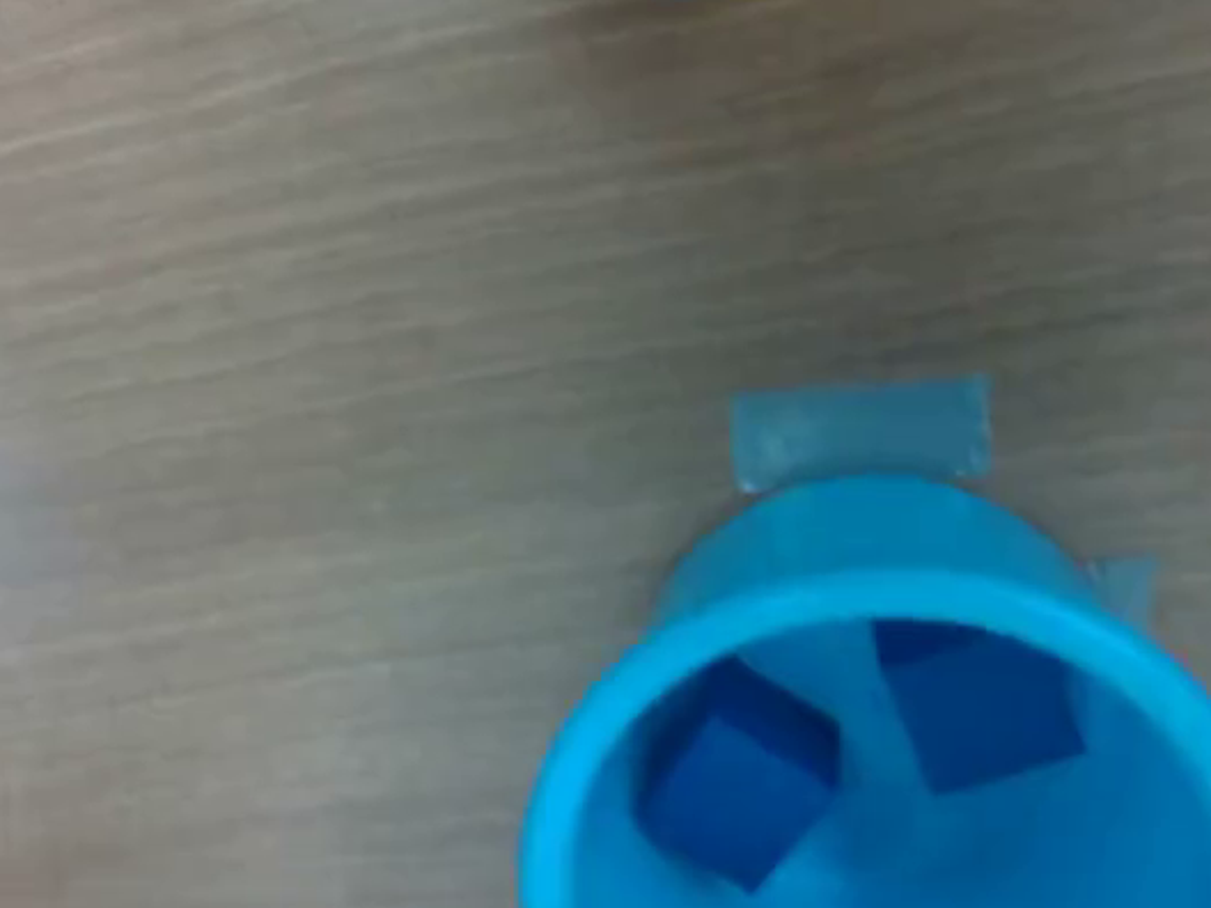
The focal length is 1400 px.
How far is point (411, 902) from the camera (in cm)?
28.8
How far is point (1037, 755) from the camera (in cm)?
23.2
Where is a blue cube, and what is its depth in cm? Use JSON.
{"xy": [739, 780], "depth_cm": 23.6}
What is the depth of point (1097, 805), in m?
0.234
